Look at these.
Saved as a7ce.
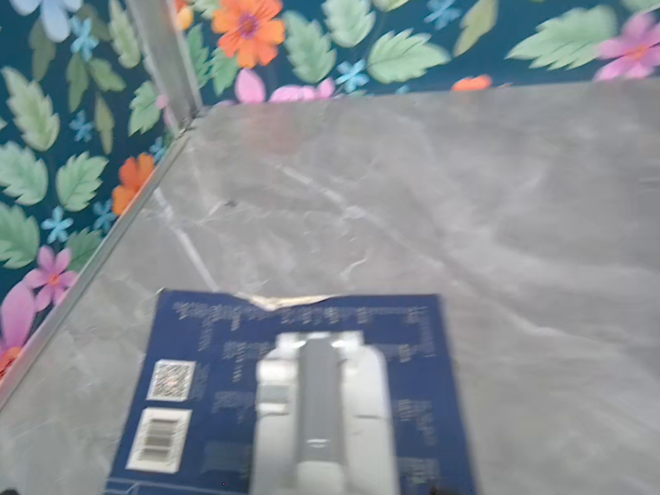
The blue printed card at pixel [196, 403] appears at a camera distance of 9.0 inches.
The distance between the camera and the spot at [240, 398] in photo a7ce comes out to 9.1 inches.
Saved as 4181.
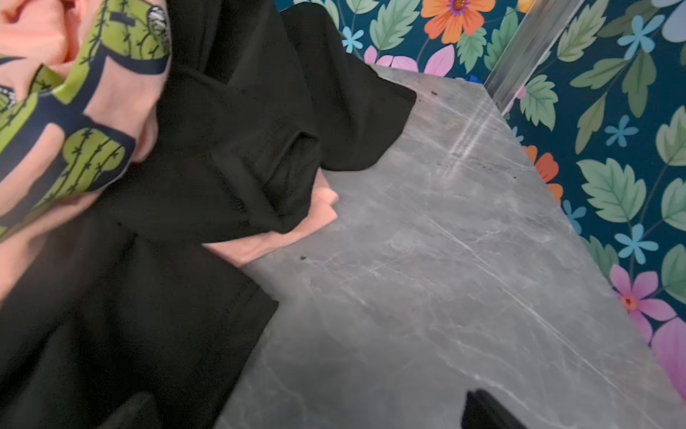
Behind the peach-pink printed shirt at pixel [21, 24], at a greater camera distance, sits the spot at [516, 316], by 3.1 inches.
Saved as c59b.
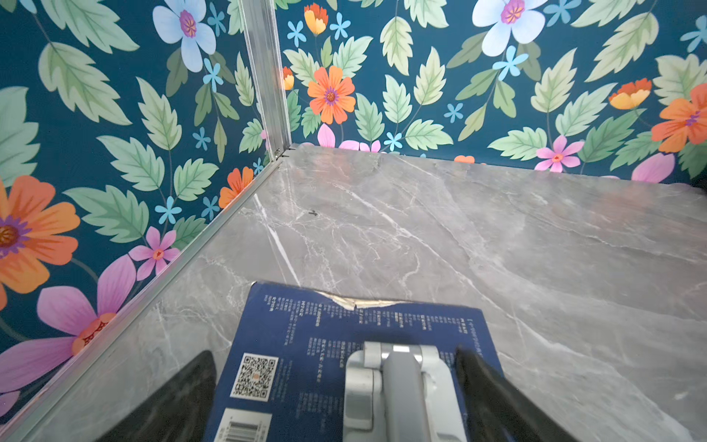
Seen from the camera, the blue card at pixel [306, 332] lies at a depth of 7.1 inches.
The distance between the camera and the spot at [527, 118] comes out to 14.6 inches.
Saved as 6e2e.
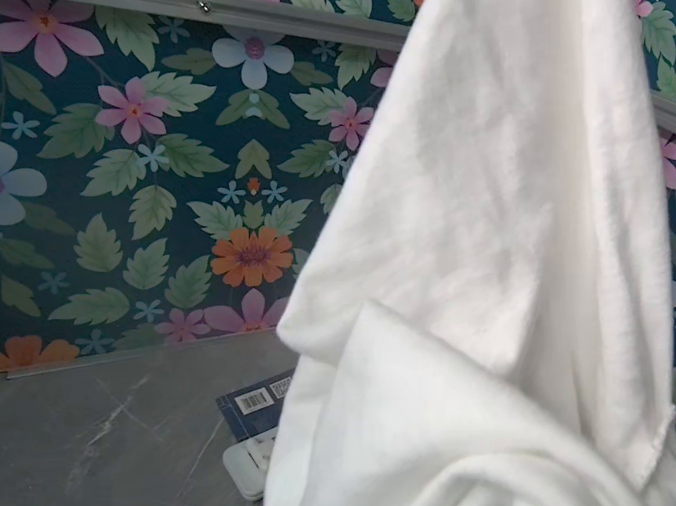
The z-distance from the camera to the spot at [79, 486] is 23.7 inches.
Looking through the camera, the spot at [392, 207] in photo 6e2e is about 5.6 inches away.
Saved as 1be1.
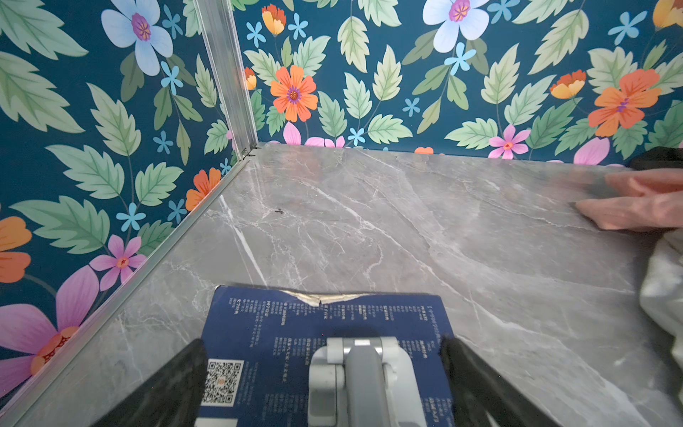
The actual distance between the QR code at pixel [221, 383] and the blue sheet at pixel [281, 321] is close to 2.0 inches.
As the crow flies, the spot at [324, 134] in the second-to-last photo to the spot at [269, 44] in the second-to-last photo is 5.0 inches.
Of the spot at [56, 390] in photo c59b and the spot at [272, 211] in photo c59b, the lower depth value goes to the spot at [56, 390] in photo c59b.
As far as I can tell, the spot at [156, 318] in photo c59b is 8.1 inches from the camera.
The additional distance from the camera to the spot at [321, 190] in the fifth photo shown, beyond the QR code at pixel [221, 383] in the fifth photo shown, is 7.0 inches.
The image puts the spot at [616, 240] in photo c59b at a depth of 10.2 inches.
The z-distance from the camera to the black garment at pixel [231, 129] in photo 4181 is 8.6 inches.
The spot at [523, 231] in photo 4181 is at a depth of 12.0 inches.
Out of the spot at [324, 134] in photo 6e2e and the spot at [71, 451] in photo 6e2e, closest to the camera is the spot at [71, 451] in photo 6e2e.
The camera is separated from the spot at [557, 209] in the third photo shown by 11.9 inches.
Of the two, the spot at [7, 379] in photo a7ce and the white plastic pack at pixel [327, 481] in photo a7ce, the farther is the spot at [7, 379] in photo a7ce.
